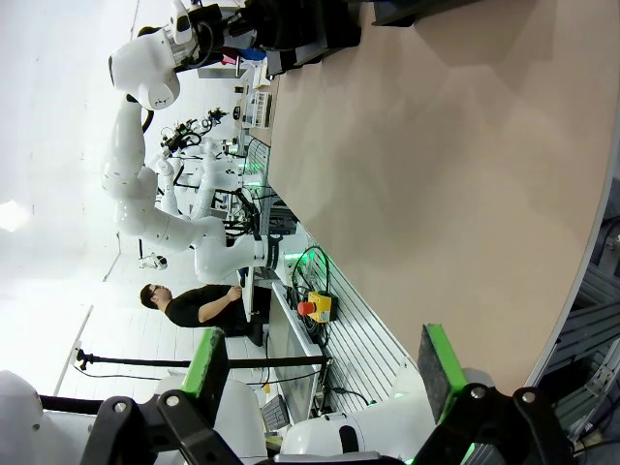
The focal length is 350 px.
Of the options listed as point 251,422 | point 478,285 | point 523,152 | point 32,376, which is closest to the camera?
point 523,152

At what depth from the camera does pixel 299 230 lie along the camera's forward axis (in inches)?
49.83

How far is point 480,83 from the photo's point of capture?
0.30 metres

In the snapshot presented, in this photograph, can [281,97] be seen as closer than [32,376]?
Yes

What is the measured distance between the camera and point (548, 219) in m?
0.23

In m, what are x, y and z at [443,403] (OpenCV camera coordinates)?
(0.043, 0.055, 0.103)

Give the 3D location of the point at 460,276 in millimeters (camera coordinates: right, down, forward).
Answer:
(149, 38, 336)

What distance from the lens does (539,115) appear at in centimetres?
23.8

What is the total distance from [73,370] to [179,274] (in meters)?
1.86

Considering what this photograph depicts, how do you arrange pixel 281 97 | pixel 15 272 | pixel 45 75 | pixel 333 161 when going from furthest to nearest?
pixel 15 272, pixel 45 75, pixel 281 97, pixel 333 161

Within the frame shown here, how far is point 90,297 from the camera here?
3443 mm

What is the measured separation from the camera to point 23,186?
3533 mm

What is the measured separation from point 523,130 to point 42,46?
528.6cm

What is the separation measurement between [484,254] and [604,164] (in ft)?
0.47

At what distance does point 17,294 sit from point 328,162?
4.61 meters

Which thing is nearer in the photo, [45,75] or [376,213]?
[376,213]

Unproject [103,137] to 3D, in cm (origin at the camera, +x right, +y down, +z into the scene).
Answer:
(-268.2, -129.5, 377.5)

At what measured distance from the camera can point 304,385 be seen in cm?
108.5

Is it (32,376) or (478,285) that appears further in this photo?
(32,376)

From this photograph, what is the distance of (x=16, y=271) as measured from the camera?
373.1cm

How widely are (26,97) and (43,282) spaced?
2463 mm

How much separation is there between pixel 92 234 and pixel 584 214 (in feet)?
16.31

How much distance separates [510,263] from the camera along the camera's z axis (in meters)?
0.27
